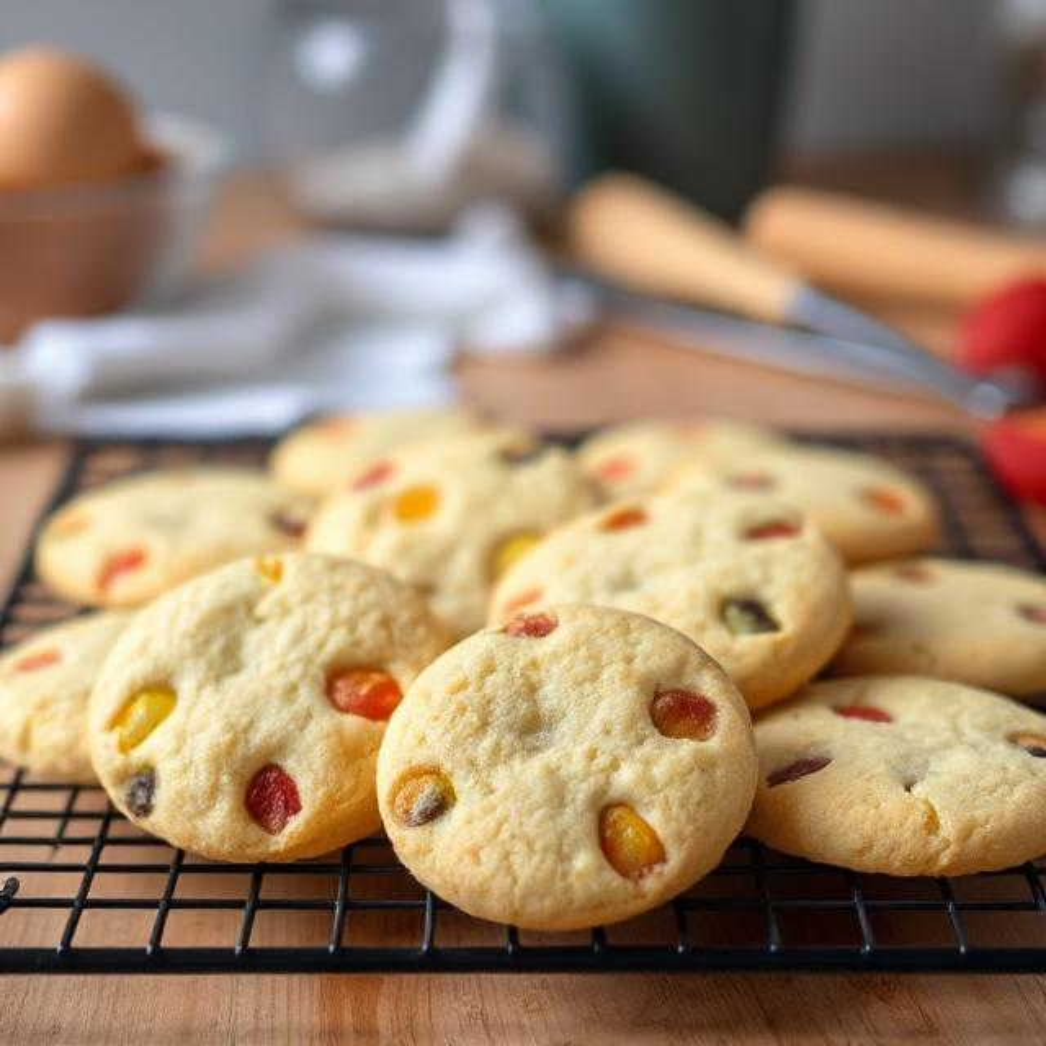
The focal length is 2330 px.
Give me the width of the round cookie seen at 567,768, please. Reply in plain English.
Something like 0.07 metres.
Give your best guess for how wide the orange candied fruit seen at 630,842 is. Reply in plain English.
About 0.01 metres across.
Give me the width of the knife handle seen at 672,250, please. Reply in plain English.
Somewhere near 0.03 metres.
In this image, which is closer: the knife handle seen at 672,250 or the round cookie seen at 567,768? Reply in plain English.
The round cookie, by the look of it.
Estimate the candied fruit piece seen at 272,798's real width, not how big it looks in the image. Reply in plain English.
Around 0.01 metres across.
